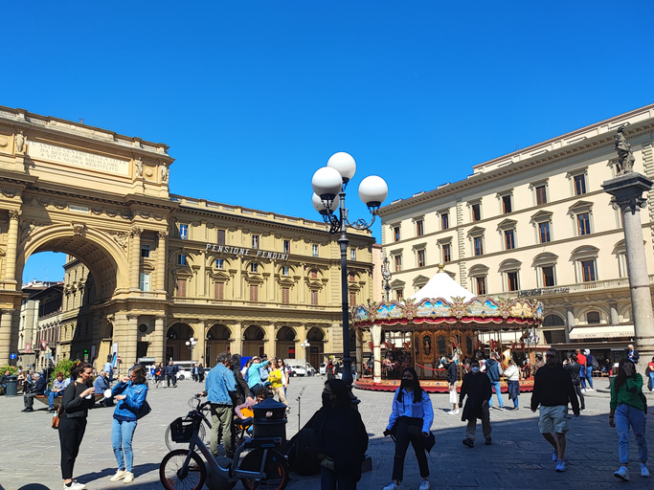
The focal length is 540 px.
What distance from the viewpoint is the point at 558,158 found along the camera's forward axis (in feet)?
130

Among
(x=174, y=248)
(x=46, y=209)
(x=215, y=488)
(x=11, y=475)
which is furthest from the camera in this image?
(x=174, y=248)

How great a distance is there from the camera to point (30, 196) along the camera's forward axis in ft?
122

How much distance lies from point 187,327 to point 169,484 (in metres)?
43.9

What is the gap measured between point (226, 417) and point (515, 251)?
1470 inches

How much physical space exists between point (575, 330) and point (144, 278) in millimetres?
32067

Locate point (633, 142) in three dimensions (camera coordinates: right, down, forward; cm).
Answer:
(2028, -681, 3585)

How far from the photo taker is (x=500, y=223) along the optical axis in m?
43.1

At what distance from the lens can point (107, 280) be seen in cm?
4423

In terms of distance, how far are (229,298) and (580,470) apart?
43.7 meters

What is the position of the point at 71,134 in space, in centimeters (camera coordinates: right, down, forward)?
(-1884, -815, 3918)

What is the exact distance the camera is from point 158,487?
709cm

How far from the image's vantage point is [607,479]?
23.7 ft

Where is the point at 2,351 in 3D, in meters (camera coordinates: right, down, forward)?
(-20.63, 6.79, 33.71)

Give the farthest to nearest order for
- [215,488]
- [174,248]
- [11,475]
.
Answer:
[174,248] > [11,475] > [215,488]

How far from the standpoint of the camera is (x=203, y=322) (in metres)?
47.2

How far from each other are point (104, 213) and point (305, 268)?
70.4 feet

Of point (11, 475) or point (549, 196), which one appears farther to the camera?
point (549, 196)

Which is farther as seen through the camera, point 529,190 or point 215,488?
point 529,190

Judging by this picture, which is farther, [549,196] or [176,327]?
[176,327]

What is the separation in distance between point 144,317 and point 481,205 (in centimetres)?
2866

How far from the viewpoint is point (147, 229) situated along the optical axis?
41.9 m

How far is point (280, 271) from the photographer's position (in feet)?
175
